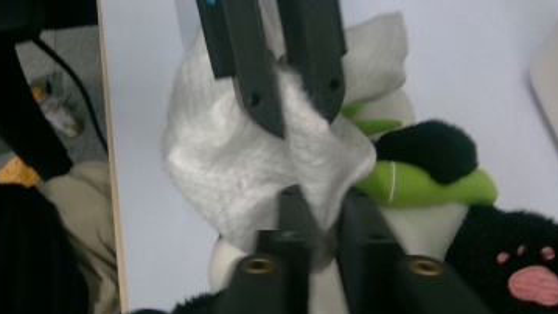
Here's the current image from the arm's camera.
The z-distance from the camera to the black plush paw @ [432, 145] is 0.14 m.
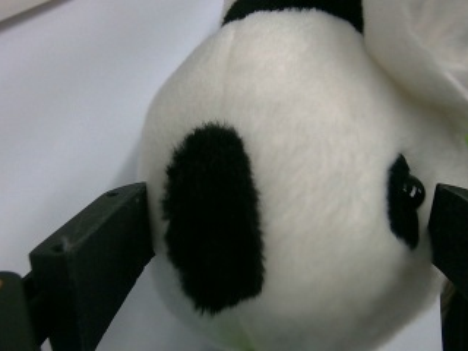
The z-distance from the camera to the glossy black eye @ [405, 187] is 0.09 m.
